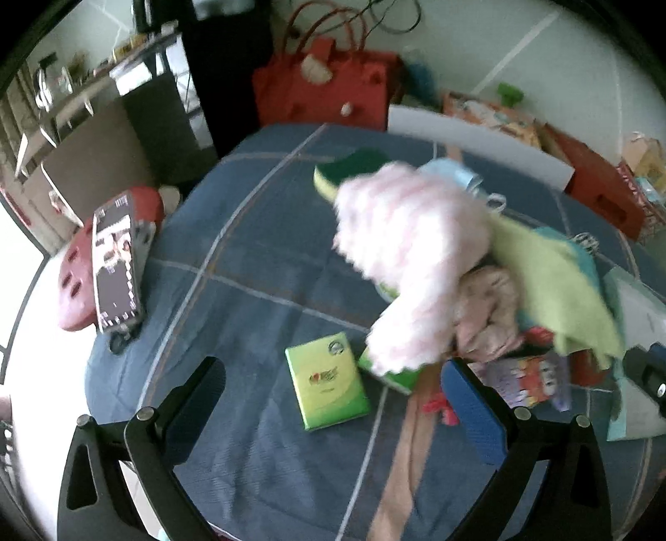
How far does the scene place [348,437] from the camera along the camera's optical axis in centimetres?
16.5

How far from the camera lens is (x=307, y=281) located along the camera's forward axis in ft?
0.767

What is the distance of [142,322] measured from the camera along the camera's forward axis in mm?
215

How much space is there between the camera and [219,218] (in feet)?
0.908

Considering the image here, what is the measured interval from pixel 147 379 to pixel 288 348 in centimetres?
14.7

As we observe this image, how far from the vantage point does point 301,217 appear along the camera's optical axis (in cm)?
26.9

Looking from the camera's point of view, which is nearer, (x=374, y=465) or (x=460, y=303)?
(x=374, y=465)

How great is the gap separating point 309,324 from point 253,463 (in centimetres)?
12.6

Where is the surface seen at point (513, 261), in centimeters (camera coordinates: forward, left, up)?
(15.3, -13.2, 1.9)

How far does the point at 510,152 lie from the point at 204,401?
1.802 feet

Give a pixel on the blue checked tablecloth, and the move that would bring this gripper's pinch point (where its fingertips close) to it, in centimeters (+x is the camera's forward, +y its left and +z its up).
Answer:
(258, 266), offset (11.0, 7.1, 5.4)

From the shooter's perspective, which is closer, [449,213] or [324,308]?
[449,213]

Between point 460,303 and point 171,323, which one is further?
point 171,323

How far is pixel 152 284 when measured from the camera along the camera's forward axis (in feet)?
0.780

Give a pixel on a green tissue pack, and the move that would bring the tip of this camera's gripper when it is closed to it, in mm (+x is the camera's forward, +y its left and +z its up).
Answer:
[327,385], offset (37, 3, -33)

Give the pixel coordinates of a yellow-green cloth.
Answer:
[554, 283]

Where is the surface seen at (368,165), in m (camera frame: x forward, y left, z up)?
(0.270, -0.042, 0.140)

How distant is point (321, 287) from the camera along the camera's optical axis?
0.755 ft

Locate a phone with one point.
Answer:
[115,266]

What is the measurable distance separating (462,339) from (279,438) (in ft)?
0.518

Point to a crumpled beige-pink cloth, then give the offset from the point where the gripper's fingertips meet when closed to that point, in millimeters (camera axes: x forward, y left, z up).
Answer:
(487, 312), offset (37, -118, 15)

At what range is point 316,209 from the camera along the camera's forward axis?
27.4 centimetres

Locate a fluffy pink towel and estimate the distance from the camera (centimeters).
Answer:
[412,250], 13.6 centimeters
